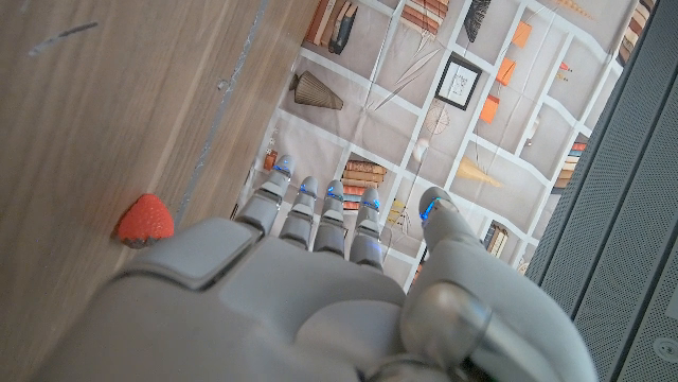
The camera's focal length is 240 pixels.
How much further away from here is point (608, 104) than the red toy strawberry near (143, 221) (mm)? Leave out the unit.
1137

Distance from point (321, 159) to point (608, 104) (mm)? Leave out the unit.
1797

What's the depth to point (239, 129) (mm)? Leave out the unit.
409

Looking at this photo, what's the depth of point (238, 144) (mm)? Leave out the unit.
431

From the camera, how far is point (246, 36) (mm)? Leave out the unit.
304

